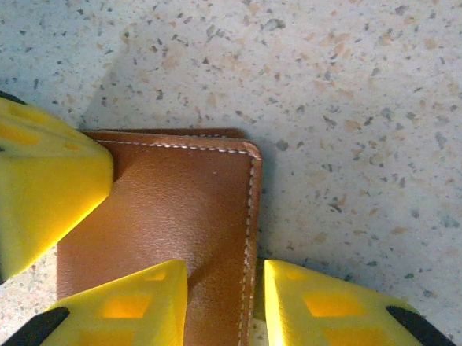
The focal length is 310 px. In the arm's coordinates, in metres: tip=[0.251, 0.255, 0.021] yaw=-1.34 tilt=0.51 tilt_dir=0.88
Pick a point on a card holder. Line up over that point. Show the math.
Card holder: at (164, 220)
Spot straight below the gripper: (227, 271)
Error right in the image ≈ -0.021 m
Error up in the image ≈ 0.014 m
Image right, in the arm's axes = (cos(yaw), sin(yaw)) = (cos(-1.34), sin(-1.34)) = (0.229, -0.973)
Image up, in the arm's axes = (-sin(yaw), cos(yaw)) = (0.973, 0.229)
Move = error right * image right + error up * image up = -0.021 * (0.229, -0.973) + 0.014 * (0.973, 0.229) = (0.009, 0.024) m
New position = tip + move = (0.251, 0.255) + (0.009, 0.024) = (0.260, 0.279) m
Distance to move = sqrt(0.009^2 + 0.024^2) = 0.026 m
Lined up before moving (within 0.02 m)? 0.026 >= 0.02, so no
